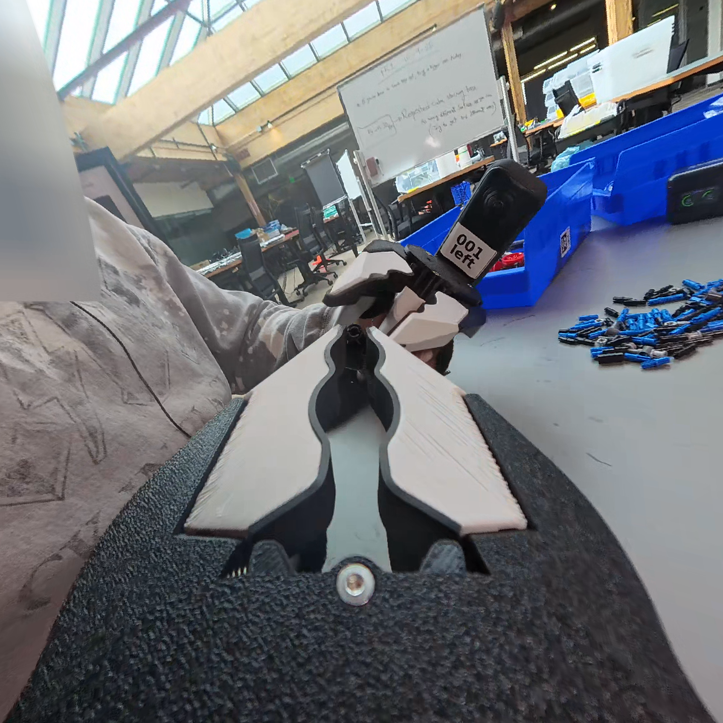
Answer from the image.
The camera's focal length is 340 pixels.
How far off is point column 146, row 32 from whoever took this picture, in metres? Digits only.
4.18
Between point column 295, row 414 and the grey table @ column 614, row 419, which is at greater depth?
grey table @ column 614, row 419
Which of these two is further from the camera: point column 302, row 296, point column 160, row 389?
point column 302, row 296
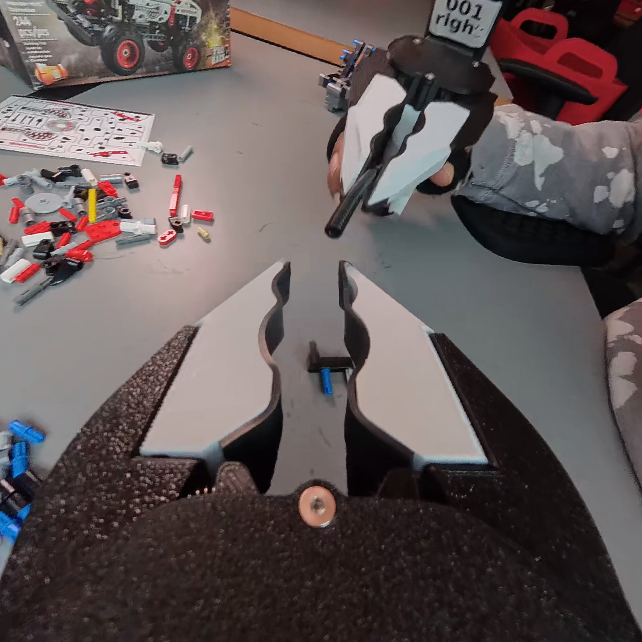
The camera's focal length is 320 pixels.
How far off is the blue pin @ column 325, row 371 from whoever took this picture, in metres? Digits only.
0.21
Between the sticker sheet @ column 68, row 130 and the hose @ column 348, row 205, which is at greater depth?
sticker sheet
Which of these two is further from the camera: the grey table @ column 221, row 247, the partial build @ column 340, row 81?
partial build
